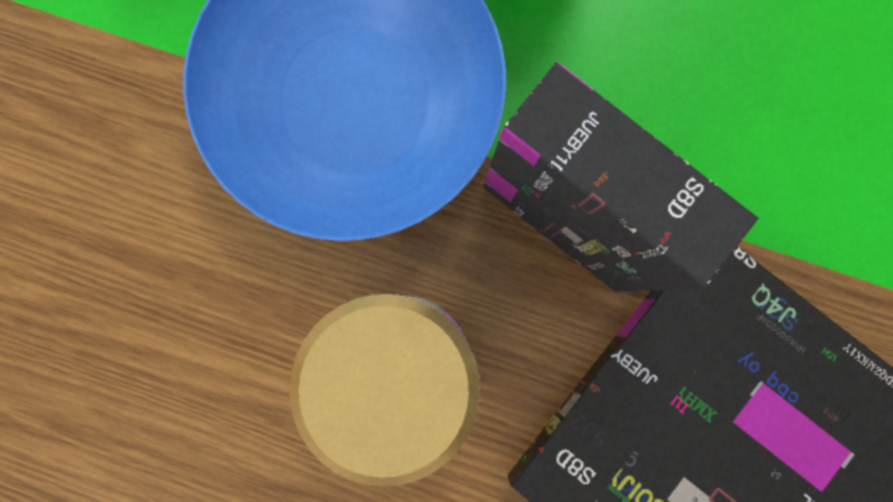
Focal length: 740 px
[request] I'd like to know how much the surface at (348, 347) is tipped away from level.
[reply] around 0°
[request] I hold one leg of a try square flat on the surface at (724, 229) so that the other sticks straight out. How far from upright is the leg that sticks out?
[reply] around 0°
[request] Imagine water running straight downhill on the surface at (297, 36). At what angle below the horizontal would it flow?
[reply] around 30°
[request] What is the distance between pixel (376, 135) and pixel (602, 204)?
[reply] around 16 centimeters
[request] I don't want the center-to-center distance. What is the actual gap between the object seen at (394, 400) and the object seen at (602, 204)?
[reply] around 6 centimeters
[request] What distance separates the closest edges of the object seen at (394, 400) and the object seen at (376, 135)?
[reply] around 3 centimeters
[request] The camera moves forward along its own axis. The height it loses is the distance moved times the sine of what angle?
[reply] around 86°
